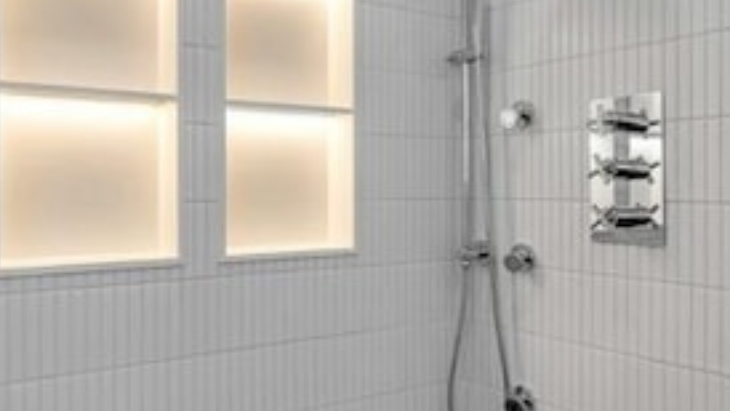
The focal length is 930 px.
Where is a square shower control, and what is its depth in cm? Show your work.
Location: (627, 169)
Opposite edges: (627, 94), (627, 244)
Apparent size = 244 - 94 = 150 px
Real size ≈ 28.5 cm
Distance from the camera = focal length · real size / apparent size = 930 · 28.5 / 150 = 176.7 cm
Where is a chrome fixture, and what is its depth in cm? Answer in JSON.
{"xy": [478, 201], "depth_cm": 214.1}
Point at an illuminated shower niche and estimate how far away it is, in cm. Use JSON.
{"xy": [86, 89], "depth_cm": 171.4}
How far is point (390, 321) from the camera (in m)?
2.074
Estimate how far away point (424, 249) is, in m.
2.136
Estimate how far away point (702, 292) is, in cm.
167.7
